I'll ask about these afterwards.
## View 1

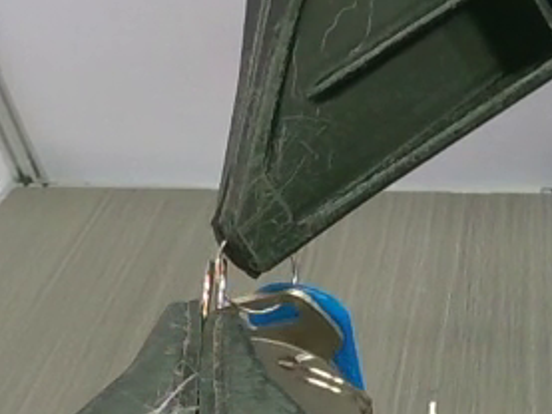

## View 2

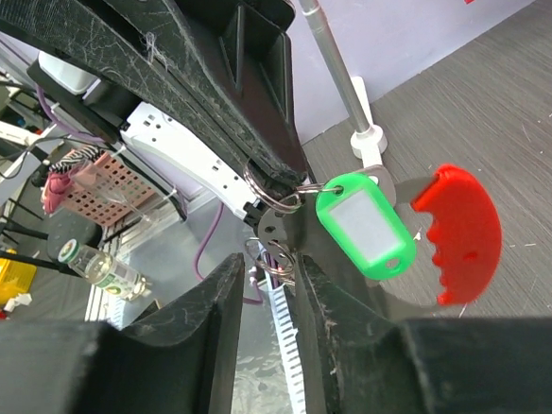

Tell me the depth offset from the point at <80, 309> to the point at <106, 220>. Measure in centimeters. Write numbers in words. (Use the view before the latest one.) Eleven centimetres.
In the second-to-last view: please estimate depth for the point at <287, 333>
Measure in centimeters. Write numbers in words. Sixteen centimetres.
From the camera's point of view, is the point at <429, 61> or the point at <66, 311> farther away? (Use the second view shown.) The point at <66, 311>.
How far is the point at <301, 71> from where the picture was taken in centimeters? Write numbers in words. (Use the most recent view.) Seventy-two centimetres.
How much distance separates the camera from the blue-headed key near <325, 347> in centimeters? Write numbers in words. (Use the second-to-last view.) Sixteen centimetres.
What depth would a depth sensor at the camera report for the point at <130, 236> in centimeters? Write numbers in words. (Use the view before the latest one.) Eighty-four centimetres.
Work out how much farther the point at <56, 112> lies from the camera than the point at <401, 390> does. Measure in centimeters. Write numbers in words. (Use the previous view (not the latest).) Thirty-three centimetres.
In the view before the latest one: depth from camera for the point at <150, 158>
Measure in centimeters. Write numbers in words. Ninety-five centimetres.
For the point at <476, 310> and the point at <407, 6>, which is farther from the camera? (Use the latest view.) The point at <407, 6>.
